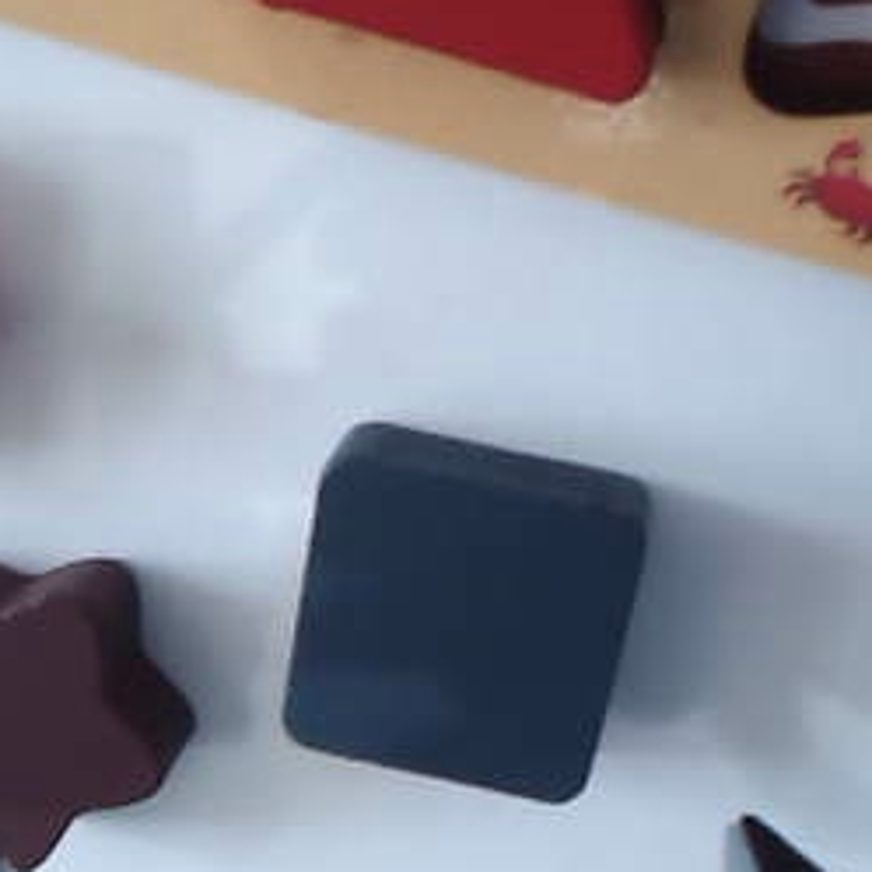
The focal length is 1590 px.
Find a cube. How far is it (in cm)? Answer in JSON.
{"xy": [474, 569], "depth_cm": 15.1}
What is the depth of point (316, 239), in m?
0.151
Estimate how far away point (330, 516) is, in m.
0.151
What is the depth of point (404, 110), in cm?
13.9
